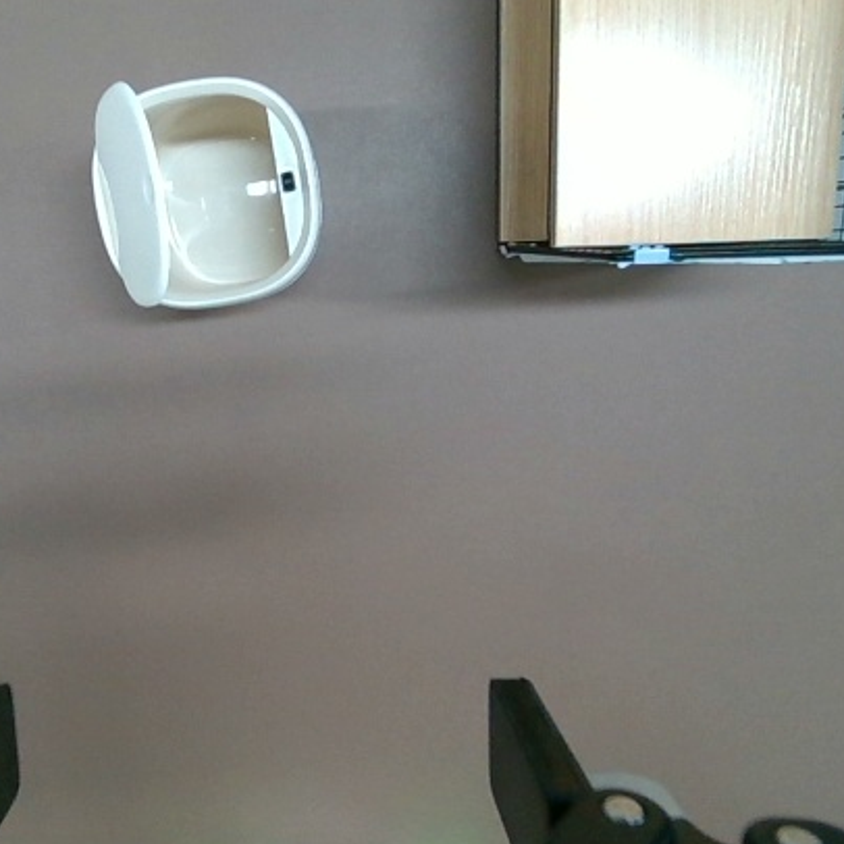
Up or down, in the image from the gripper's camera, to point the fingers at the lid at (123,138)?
Shift up, then it points at the lid at (123,138).
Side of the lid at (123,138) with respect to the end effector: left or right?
Looks like left.
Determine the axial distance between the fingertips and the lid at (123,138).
Approx. 30.9 cm.
